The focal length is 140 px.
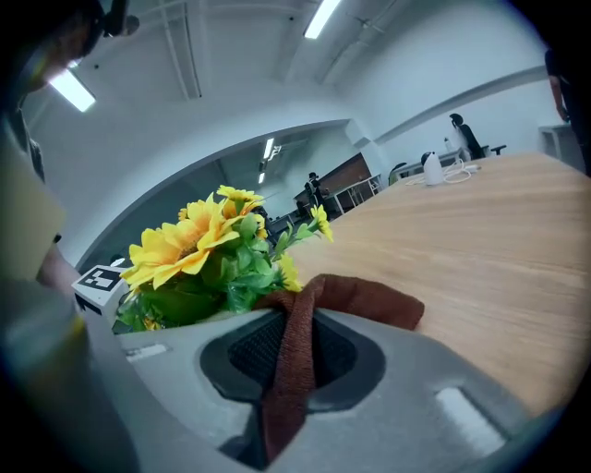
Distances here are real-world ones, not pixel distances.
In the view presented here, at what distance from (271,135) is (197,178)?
3355 millimetres

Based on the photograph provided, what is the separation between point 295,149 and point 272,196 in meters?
2.075

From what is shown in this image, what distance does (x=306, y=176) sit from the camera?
17.384ft

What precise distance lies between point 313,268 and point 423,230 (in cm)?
22.1

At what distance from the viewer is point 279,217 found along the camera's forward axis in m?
5.755

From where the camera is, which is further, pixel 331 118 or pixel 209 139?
pixel 331 118

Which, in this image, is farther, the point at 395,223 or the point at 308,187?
the point at 308,187

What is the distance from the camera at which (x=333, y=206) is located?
4787 millimetres

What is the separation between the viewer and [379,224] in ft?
1.047

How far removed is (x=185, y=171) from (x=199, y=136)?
0.561 metres

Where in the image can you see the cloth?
[364, 299]

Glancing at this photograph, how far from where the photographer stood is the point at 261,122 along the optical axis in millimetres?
1812

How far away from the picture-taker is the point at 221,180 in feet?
15.623

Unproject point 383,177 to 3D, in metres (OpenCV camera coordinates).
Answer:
(1.928, -1.329, 2.701)

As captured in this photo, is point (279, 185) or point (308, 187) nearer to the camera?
point (308, 187)

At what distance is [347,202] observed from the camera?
13.641 ft

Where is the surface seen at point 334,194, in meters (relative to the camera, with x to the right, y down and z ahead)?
(1.001, -1.151, 3.610)

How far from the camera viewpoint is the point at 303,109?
2.010 meters
